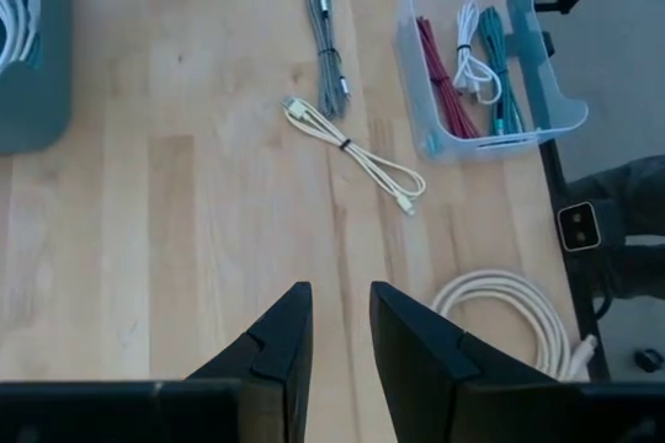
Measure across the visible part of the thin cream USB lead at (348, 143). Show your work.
True size ≈ 17.5 cm
Endpoints: (289, 97), (417, 197)
Size in the image = sqrt((417 - 289)^2 + (197 - 97)^2) = 162 px
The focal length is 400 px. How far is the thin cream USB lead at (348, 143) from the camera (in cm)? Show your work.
Depth = focal length * true size / size in the image = 400 * 17.5 / 162 = 43.2 cm
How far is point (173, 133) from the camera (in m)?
0.426
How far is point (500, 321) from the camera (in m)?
0.391
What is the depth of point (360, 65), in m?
0.450
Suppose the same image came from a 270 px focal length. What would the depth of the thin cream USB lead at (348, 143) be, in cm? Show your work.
Depth = focal length * true size / size in the image = 270 * 17.5 / 162 = 29.2 cm
